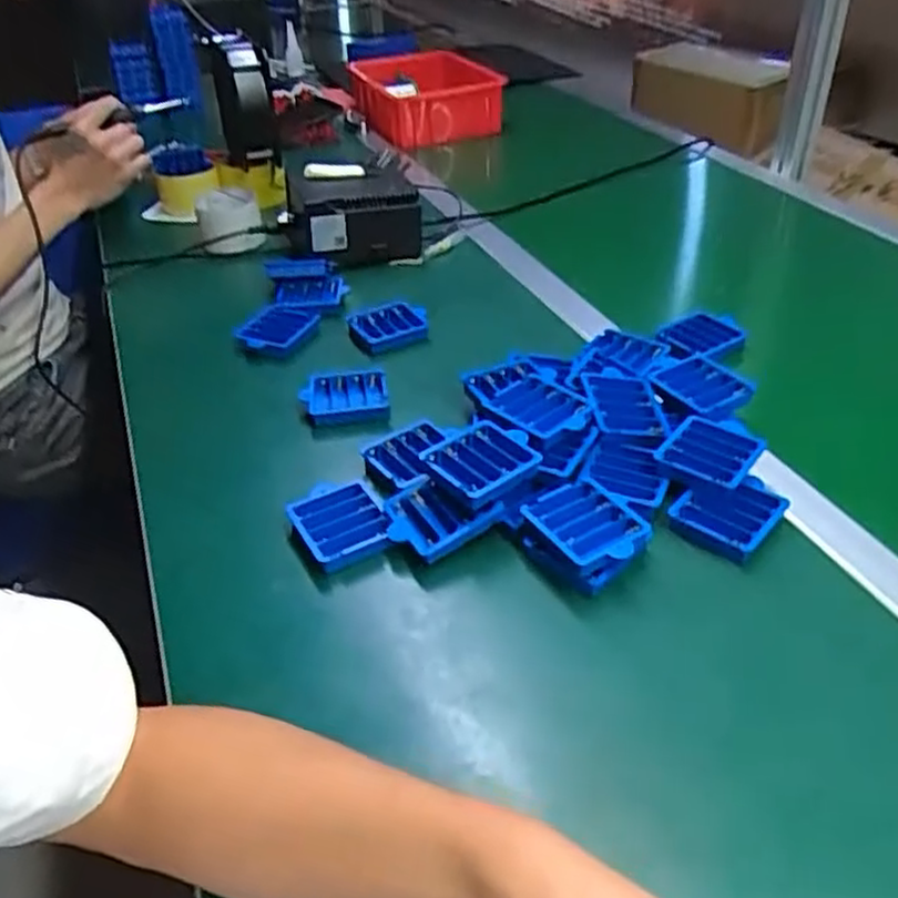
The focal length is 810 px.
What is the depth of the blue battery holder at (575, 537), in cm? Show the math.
Endpoints: (523, 504), (620, 573)
Actual span: about 8.4 cm
Span in pixels = sqrt((620 - 523)^2 + (573 - 504)^2) = 119 px
Distance from the camera = focal length * actual span / span in pixels = 810 * 8.4 / 119 = 57.2 cm
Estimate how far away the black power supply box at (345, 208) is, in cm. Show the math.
Endpoints: (288, 213), (421, 213)
Actual span: about 16.2 cm
Span in pixels = 421 - 288 = 133 px
Distance from the camera = focal length * actual span / span in pixels = 810 * 16.2 / 133 = 98.7 cm
